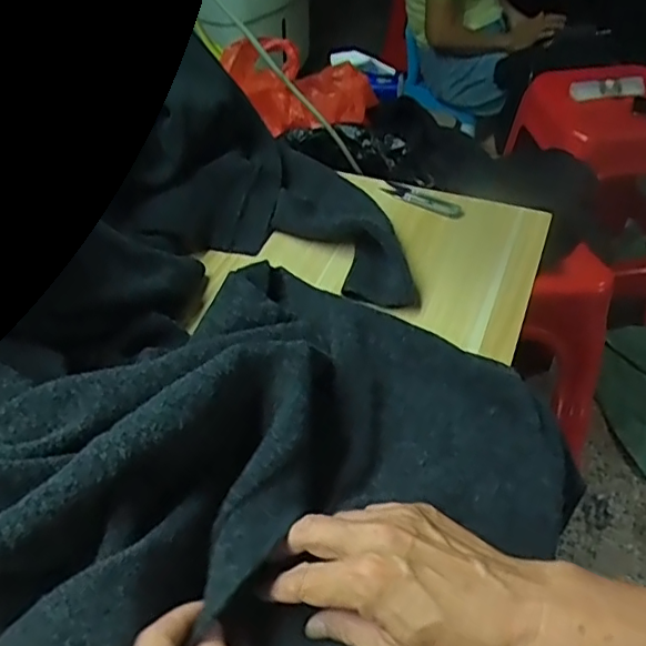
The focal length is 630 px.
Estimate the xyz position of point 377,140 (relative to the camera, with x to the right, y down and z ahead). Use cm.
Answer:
(7.8, -26.0, 90.5)

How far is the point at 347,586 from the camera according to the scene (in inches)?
13.49

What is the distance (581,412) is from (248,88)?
0.920m

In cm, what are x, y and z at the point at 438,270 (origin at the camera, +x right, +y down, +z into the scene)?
(12.6, -5.7, 68.7)

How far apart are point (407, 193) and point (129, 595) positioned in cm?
54.0

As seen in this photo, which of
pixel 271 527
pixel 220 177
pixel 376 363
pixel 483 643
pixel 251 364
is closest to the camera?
pixel 483 643

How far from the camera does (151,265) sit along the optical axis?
1.879 ft

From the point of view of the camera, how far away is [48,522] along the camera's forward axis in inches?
13.27

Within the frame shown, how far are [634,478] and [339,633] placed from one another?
3.505ft

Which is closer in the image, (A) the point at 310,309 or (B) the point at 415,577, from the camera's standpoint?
(B) the point at 415,577

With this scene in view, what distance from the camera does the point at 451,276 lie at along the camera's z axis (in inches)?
27.04

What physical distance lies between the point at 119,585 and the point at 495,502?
0.238 m

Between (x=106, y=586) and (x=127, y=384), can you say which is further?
(x=127, y=384)

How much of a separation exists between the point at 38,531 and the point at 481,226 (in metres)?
0.548

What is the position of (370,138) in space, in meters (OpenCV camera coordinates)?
(0.067, -0.261, 0.896)

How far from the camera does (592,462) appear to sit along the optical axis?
1.279 metres

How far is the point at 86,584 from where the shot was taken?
339mm

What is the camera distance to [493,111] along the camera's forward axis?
1824 mm

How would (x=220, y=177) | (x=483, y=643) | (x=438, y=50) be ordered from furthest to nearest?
(x=438, y=50) → (x=220, y=177) → (x=483, y=643)

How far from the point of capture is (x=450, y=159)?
43.34 inches

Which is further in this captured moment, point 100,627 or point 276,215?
point 276,215

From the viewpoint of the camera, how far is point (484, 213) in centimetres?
71.9

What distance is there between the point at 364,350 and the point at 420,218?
0.246m
